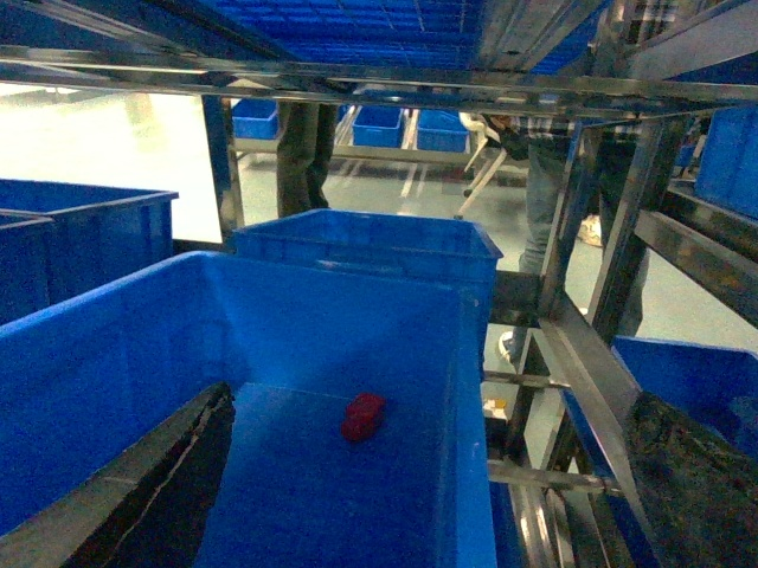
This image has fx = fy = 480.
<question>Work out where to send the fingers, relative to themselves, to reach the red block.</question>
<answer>3.7 cm left, 28.7 cm down and 28.8 cm forward</answer>
